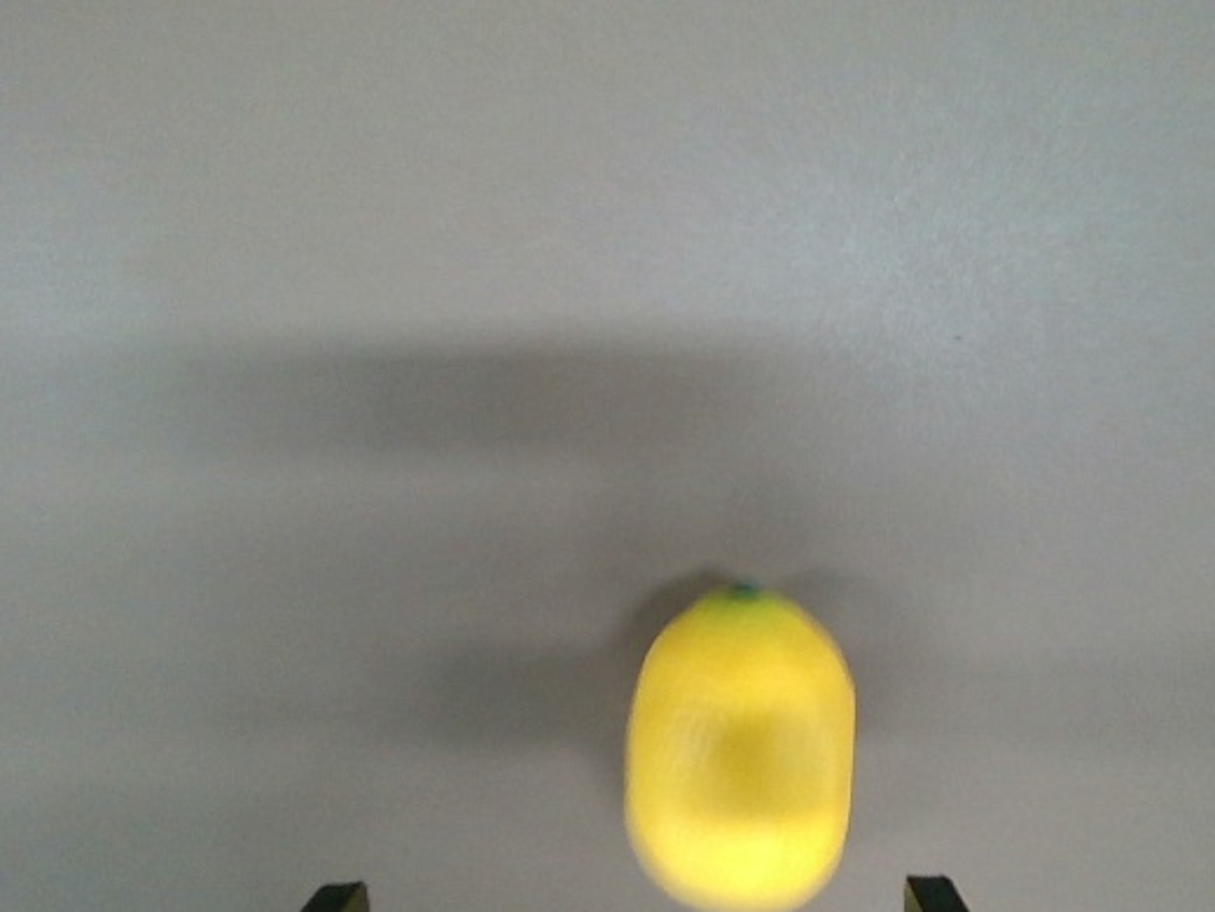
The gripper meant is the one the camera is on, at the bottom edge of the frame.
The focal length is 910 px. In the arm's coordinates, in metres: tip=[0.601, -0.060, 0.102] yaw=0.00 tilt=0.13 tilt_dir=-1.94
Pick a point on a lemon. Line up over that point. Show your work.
Lemon: at (746, 712)
Where the gripper would land: (661, 754)
Offset right in the picture ~ 0.020 m
Offset up in the picture ~ 0.012 m
Picture right, in the arm's axes = (cos(yaw), sin(yaw)) = (cos(0.00), sin(0.00)) = (1.000, 0.000)
Picture up, in the arm's axes = (-sin(yaw), cos(yaw)) = (0.000, 1.000)
Move = offset right * picture right + offset up * picture up = 0.020 * (1.000, 0.000) + 0.012 * (0.000, 1.000) = (0.020, 0.012) m
Goal = tip + move = (0.601, -0.060) + (0.020, 0.012) = (0.621, -0.048) m
Length of the move = sqrt(0.020**2 + 0.012**2) = 0.023 m
Lined up before the move (within 0.02 m)? 0.023 >= 0.02, so no
